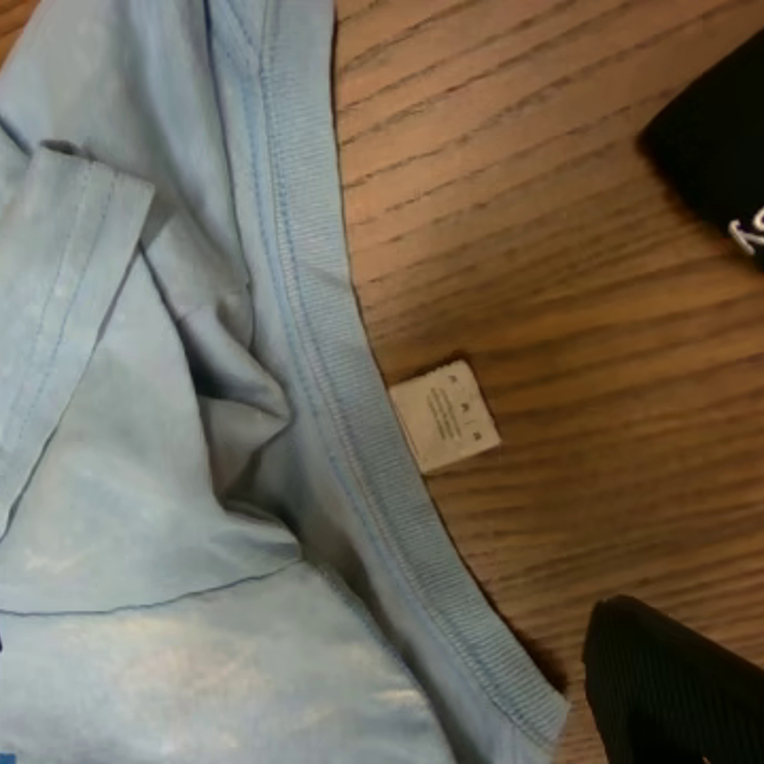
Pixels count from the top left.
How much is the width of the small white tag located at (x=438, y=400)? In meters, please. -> 0.023 meters
